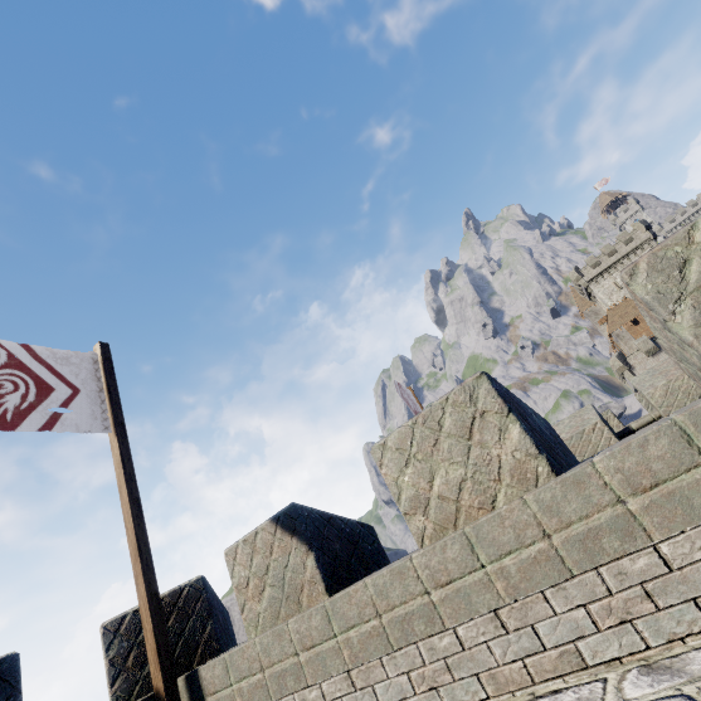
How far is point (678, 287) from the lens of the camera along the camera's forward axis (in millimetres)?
2755

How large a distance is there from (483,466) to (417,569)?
98cm

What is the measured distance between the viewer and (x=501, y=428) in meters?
3.28

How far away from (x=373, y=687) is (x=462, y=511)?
160 centimetres

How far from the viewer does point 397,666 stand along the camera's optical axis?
10.6 feet

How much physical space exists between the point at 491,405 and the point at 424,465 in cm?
80

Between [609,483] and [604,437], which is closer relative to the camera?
[609,483]

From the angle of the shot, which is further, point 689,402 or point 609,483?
point 689,402

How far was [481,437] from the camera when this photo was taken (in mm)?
3362

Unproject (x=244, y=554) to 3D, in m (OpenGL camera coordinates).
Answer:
(-1.24, -2.38, -4.70)

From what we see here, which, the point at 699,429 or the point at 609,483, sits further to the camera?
the point at 609,483

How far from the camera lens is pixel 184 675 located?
4.75 m

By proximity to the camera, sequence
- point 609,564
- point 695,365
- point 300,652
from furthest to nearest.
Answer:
point 300,652 > point 695,365 > point 609,564

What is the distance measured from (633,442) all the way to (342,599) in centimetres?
266

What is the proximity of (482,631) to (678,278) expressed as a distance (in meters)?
2.81

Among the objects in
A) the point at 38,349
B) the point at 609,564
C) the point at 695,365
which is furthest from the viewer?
the point at 38,349

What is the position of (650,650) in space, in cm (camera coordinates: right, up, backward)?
(174, -175, -240)

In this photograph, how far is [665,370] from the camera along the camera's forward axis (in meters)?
10.5

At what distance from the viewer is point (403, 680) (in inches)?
126

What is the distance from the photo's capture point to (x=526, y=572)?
2.80 metres

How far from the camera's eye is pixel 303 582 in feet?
13.7

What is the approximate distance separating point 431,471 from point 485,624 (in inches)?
44.7

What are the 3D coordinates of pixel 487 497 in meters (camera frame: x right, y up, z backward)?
(1.10, -1.19, -3.27)
